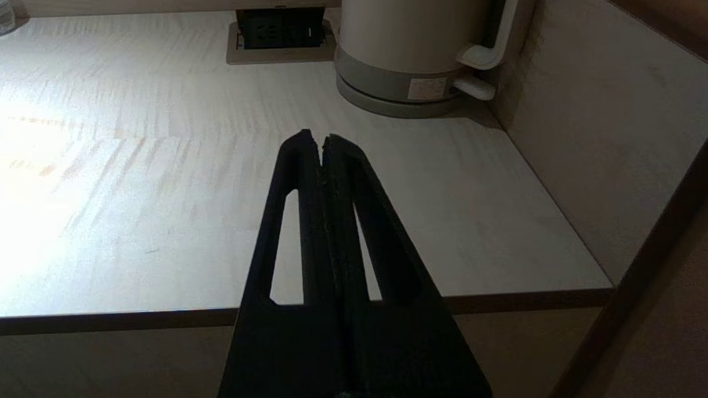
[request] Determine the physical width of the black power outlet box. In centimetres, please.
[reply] 5.3 centimeters
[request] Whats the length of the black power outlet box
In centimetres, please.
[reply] 10.8 centimeters
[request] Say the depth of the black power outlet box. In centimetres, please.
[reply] 63.9 centimeters
